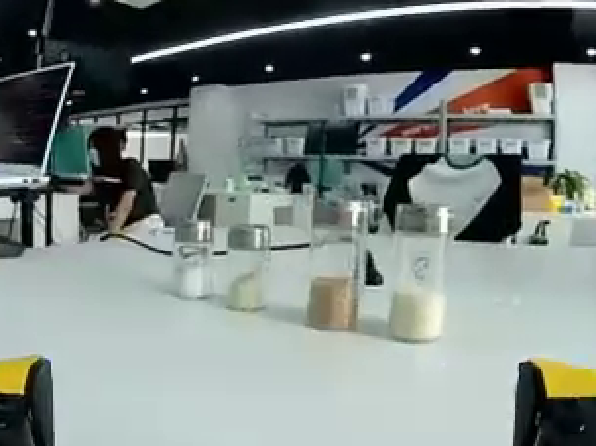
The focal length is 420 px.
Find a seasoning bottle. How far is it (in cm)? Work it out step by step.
Position in the image: (339, 224)
Edges: (312, 263), (363, 266)
Size in the image = √((363 - 312)² + (266 - 263)²) = 51 px
Real size ≈ 4.7 cm
Distance from the camera = focal length × real size / size in the image = 420 × 4.7 / 51 = 38.7 cm
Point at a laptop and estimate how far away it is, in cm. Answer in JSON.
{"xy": [24, 101], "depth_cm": 77.0}
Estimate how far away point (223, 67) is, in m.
5.937
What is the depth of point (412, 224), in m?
0.337
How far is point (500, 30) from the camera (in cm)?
424.5
